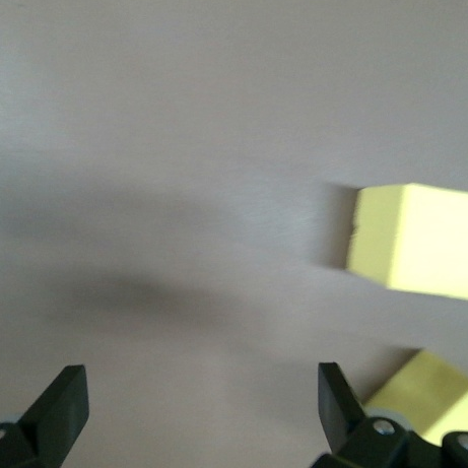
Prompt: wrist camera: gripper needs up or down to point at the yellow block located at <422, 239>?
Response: up

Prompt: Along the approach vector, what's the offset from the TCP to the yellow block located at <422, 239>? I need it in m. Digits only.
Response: 0.064

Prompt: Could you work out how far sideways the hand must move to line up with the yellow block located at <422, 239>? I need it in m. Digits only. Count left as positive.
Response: -0.121

